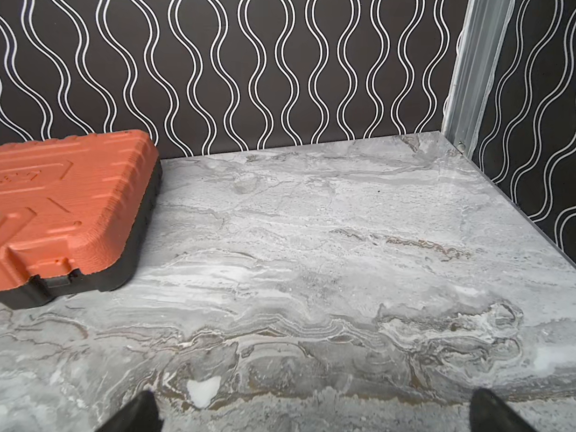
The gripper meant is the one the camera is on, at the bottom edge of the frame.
Q: left shift needed to align gripper with the shut orange tool case at (3, 214)?
(A) No
(B) Yes
A: (B)
Q: Along the direction of approach, how far does the shut orange tool case at (3, 214) lie ahead of the tips?
(A) 8.0 centimetres
(B) 15.6 centimetres
A: (B)
